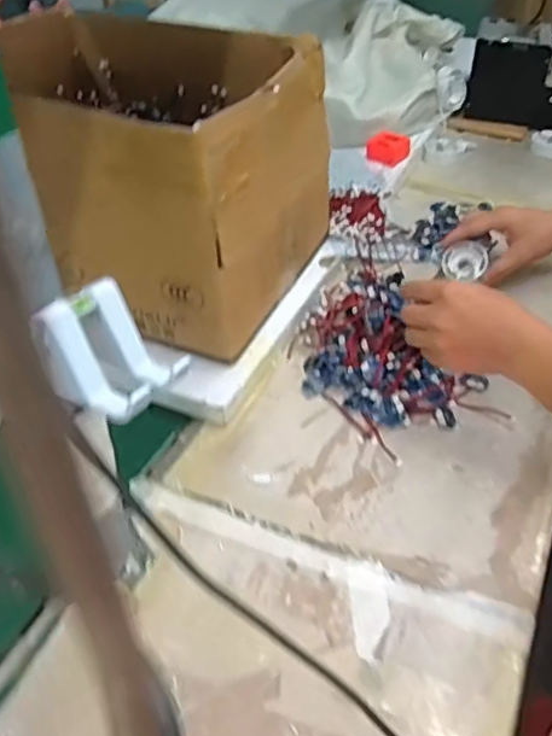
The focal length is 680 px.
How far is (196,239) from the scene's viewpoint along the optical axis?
0.608 meters

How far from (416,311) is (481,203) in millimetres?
431

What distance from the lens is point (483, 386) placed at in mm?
698

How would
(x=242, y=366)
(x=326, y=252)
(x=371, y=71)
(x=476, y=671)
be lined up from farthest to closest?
(x=371, y=71)
(x=326, y=252)
(x=242, y=366)
(x=476, y=671)

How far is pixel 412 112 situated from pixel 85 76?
1.675 feet

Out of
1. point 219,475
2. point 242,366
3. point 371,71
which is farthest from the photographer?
point 371,71

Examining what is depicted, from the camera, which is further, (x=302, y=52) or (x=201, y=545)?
(x=302, y=52)

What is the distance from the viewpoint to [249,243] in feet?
2.157

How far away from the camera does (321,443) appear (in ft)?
2.167

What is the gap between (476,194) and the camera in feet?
3.227

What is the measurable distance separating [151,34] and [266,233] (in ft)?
0.999

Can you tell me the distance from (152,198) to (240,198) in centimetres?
7.9

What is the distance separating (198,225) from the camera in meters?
0.594

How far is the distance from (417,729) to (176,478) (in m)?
0.286

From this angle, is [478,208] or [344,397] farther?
[478,208]

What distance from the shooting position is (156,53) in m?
0.797

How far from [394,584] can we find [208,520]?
0.165m

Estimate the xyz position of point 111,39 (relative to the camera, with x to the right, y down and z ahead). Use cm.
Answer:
(-19.7, -39.6, 81.0)

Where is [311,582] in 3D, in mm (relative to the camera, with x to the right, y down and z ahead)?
(28, 171, 558)

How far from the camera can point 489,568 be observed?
0.551m

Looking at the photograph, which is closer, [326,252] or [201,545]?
[201,545]

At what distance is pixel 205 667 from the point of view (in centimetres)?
51.4

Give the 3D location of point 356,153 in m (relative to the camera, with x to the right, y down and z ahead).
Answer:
(0.124, -0.329, 1.026)
